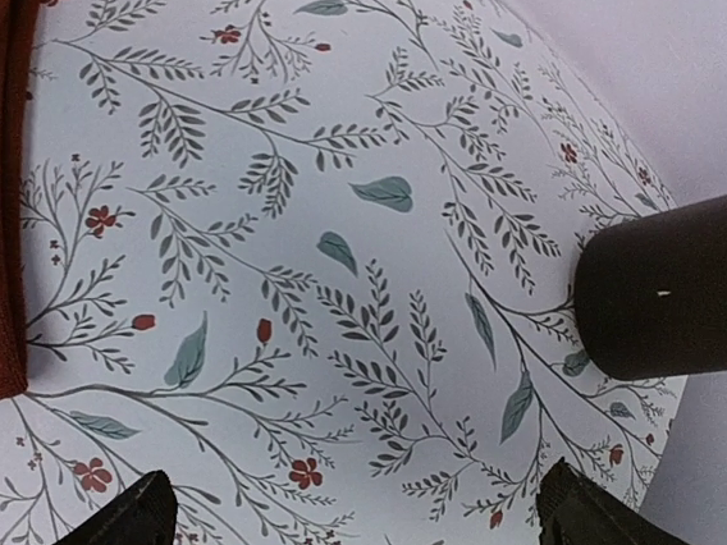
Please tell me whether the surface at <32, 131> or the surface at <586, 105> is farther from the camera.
The surface at <586, 105>.
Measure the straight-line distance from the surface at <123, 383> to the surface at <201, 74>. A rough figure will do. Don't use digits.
One hundred forty-five millimetres.
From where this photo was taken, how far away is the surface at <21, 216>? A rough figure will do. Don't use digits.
One hundred forty-six millimetres.
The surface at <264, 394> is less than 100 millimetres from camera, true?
No.
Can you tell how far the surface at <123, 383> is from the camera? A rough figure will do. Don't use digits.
One hundred fifty-two millimetres.
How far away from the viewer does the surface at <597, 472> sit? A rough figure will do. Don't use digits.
Two hundred twenty-five millimetres.
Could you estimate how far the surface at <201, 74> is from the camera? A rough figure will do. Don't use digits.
One hundred eighty-five millimetres.
